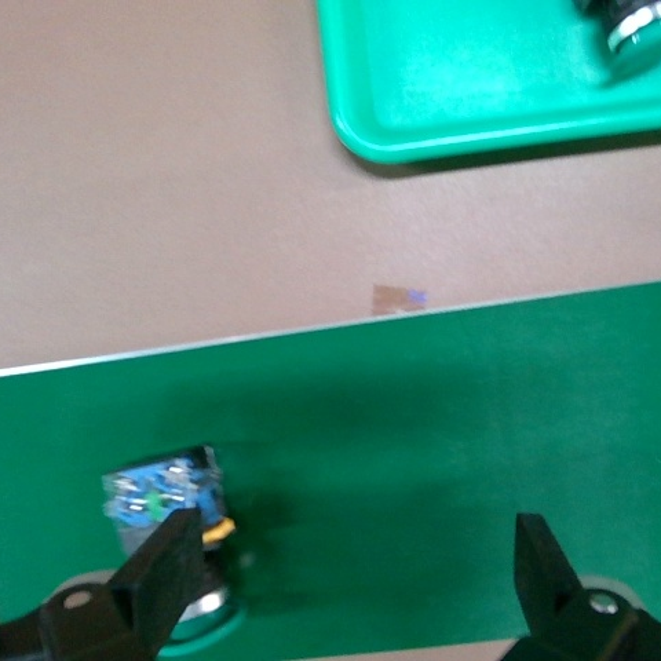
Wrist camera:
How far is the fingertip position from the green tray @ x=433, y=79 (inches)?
roughly 9.1 inches
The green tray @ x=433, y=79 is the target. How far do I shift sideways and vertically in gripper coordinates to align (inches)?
1.2 inches to the right / 7.1 inches up
